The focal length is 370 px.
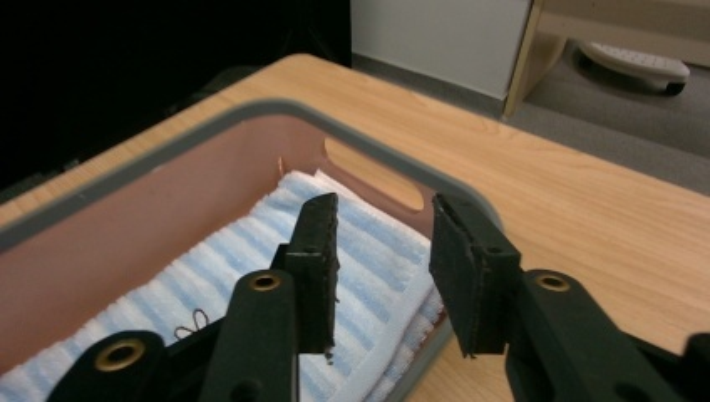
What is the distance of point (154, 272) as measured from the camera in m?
0.248

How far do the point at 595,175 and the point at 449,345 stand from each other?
20.5 centimetres

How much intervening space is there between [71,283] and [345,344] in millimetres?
164

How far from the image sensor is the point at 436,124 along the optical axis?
1.204 feet

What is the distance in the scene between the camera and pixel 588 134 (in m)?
1.240

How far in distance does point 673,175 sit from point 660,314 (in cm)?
118.2

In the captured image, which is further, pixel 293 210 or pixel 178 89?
pixel 178 89

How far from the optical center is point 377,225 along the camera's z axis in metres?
0.228

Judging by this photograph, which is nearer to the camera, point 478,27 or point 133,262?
point 133,262

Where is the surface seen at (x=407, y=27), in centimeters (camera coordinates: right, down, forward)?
(20.1, -65.0, 136.4)

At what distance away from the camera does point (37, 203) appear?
0.318 m

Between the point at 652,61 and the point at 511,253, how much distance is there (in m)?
1.772

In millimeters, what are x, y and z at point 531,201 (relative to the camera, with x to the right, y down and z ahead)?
(141, 1, 289)

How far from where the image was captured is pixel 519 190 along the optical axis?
0.980 feet

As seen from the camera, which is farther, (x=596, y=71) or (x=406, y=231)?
(x=596, y=71)

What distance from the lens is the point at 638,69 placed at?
136.6 centimetres

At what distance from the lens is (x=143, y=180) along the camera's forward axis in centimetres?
21.6

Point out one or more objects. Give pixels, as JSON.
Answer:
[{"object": "handle cutout", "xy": [374, 178]}]
